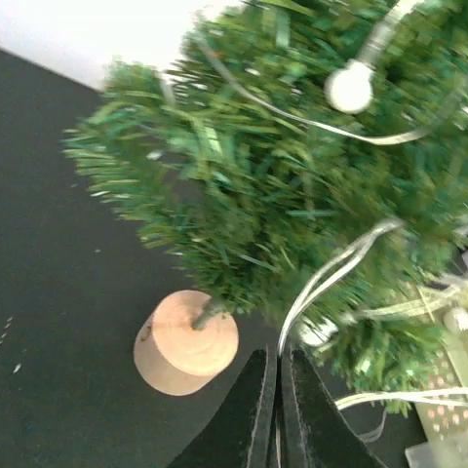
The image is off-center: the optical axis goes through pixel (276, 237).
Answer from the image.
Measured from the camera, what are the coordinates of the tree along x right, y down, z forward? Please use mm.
(6, -20, 167)

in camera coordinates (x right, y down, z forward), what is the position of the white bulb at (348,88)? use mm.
(27, -55, 142)

